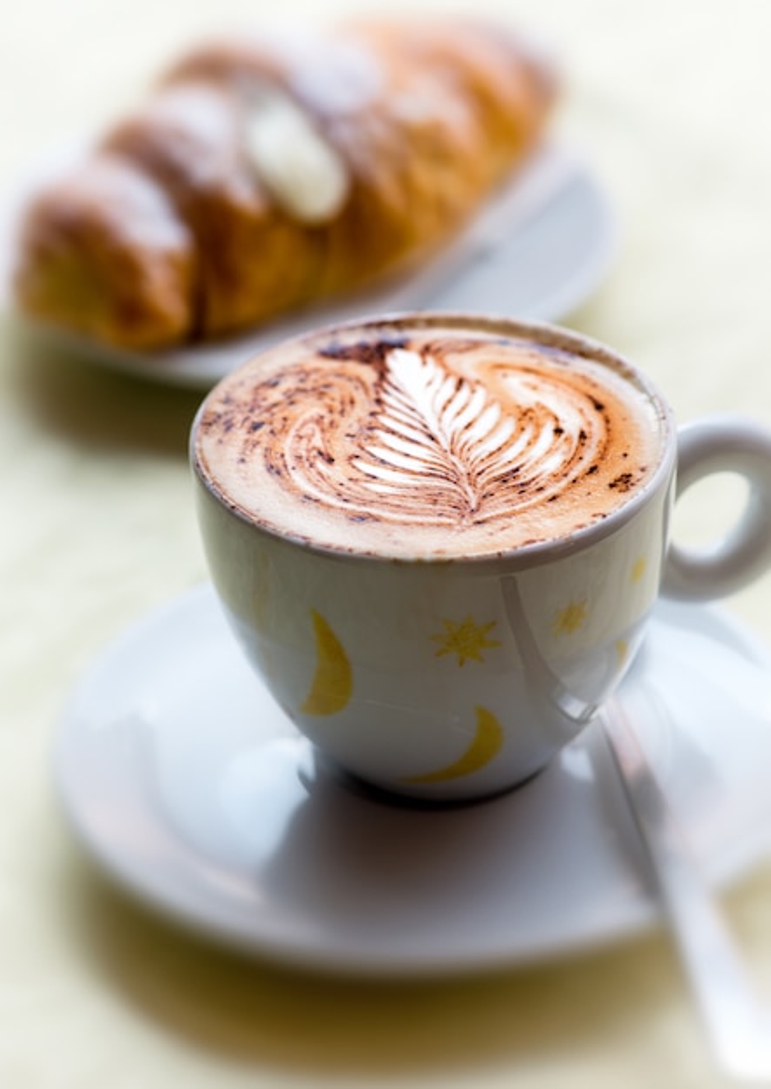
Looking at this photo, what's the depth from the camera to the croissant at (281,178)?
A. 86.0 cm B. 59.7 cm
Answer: B
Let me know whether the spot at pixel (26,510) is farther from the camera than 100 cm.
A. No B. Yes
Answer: A
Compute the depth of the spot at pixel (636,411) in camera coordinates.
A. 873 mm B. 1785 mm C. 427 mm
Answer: C
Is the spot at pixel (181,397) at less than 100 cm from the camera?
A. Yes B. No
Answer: A
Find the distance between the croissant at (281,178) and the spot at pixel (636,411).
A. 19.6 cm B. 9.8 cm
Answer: A
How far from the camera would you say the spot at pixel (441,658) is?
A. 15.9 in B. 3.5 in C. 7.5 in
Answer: A
